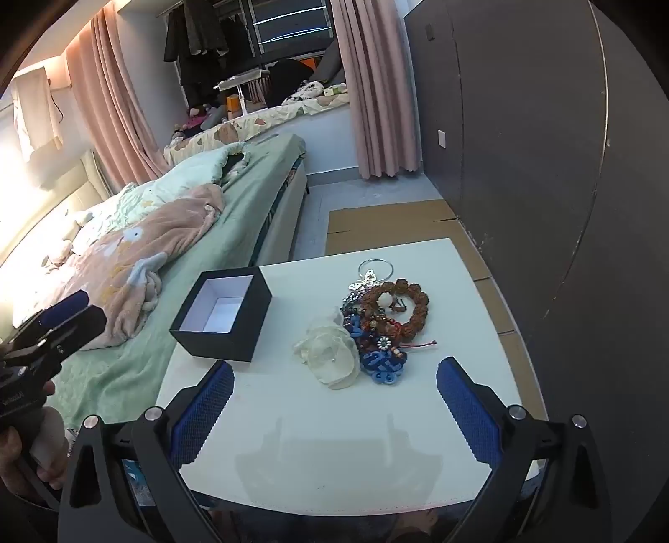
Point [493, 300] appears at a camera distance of 81 cm.
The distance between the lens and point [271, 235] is 89 cm.
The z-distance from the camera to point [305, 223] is 145 cm.
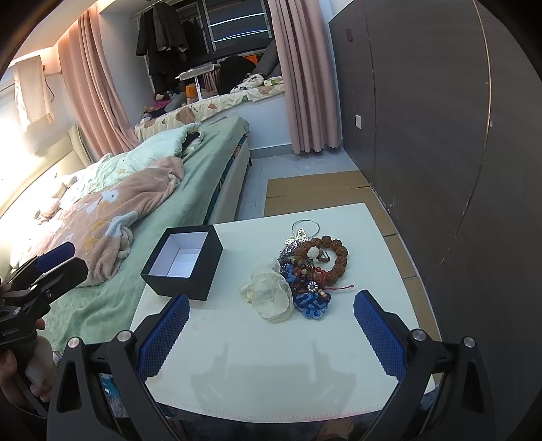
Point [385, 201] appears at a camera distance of 103 cm.
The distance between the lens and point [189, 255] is 39 cm.
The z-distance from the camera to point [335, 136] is 158 cm.
